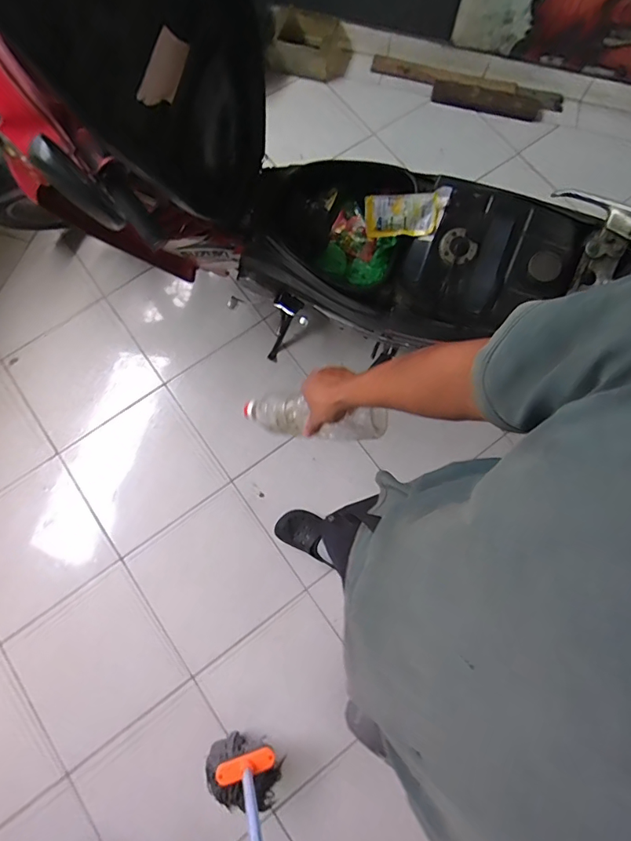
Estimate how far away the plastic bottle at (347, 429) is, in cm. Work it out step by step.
Edge pixels: (243, 411), (388, 423)
Actual size ≈ 24.7 cm
Size in the image = √((388 - 243)² + (423 - 411)²) = 145 px
Focal length ≈ 460 px
Depth = focal length · actual size / size in the image = 460 · 24.7 / 145 = 78.4 cm
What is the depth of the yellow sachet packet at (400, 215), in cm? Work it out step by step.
Edge pixels: (364, 217), (443, 213)
Actual size ≈ 15.4 cm
Size in the image = √((443 - 364)² + (217 - 213)²) = 79 px
Depth = focal length · actual size / size in the image = 460 · 15.4 / 79 = 89.7 cm
